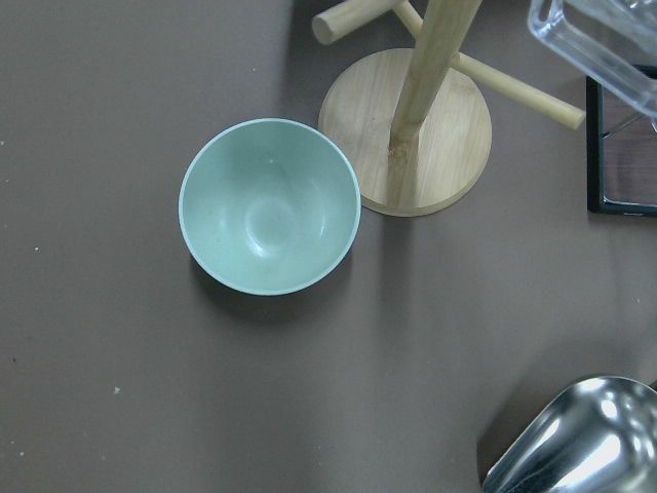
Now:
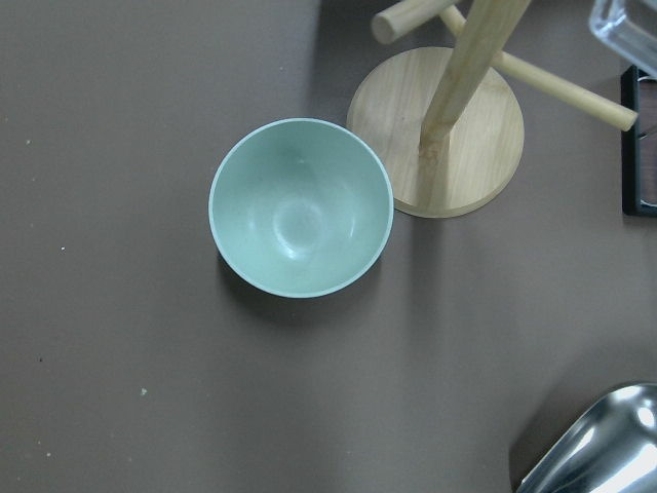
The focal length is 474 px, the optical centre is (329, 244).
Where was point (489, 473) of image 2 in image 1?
[458, 466]
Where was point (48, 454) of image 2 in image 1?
[21, 453]
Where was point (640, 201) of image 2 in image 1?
[603, 199]
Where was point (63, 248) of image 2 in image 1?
[37, 248]
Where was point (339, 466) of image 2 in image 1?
[311, 461]
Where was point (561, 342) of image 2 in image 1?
[527, 337]
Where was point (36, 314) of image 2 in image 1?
[9, 314]
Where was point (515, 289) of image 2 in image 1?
[483, 285]
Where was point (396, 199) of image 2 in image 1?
[366, 198]
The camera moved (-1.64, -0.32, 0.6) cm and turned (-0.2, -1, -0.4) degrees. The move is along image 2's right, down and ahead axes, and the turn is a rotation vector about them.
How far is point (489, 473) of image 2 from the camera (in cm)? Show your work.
In image 1: (458, 466)
Lens distortion: small
Corrected for the turn = (458, 466) rotated by (0.2, 1, 0.4) degrees = (465, 466)
Shift in x = 465 − 489 = -24 px
Pixels from centre = 465 − 329 = 136 px
Depth = (focal length × move right − pixels from centre × move ahead) / shift = (474 × (-1.64) − 136 × 0.6) / (-24) = (-777.36 − 81.6) / (-24) = -858.96 / (-24) = 35.8 cm
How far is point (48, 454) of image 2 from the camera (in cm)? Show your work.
In image 1: (21, 453)
Lens distortion: small
Corrected for the turn = (21, 453) rotated by (0.2, 1, 0.4) degrees = (32, 447)
Shift in x = 32 − 48 = -16 px
Pixels from centre = 32 − 329 = -297 px
Depth = (focal length × move right − pixels from centre × move ahead) / shift = (474 × (-1.64) − (-297) × 0.6) / (-16) = (-777.36 − (-178.2)) / (-16) = -599.16 / (-16) = 37.4 cm
